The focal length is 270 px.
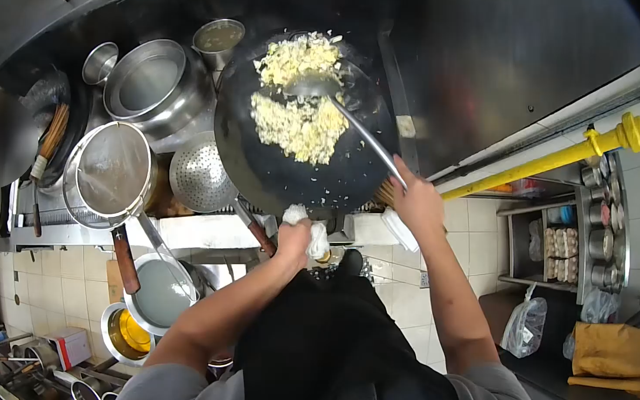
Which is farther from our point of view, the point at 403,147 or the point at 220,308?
the point at 403,147

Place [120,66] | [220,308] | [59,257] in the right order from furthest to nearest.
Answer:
[59,257] → [120,66] → [220,308]

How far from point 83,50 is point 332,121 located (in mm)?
996

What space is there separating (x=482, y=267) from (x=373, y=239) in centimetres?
126.7

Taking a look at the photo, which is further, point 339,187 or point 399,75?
point 399,75

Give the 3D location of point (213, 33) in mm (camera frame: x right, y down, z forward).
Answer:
(-335, -582, 731)

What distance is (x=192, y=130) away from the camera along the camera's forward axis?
81.9cm

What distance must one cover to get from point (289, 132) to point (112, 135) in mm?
473

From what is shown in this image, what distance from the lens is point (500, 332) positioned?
1.14 meters

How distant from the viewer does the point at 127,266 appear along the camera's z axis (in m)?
0.46

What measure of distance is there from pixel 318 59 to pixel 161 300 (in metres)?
0.89

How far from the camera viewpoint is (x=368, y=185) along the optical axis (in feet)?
2.17

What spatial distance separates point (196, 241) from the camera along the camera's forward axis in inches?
26.69

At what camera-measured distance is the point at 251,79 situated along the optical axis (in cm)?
63.7

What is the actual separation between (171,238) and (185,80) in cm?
48.9

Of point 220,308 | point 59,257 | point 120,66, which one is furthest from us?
point 59,257

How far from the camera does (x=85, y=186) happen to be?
0.49 m

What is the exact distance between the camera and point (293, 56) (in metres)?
0.58

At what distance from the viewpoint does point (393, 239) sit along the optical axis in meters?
0.74

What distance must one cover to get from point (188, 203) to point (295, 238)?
39.9 cm

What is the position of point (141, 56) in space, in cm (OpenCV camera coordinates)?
(-58.9, -53.1, 67.6)

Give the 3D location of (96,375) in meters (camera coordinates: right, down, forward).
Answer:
(-0.755, 0.578, 0.517)

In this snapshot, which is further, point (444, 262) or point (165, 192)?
point (165, 192)
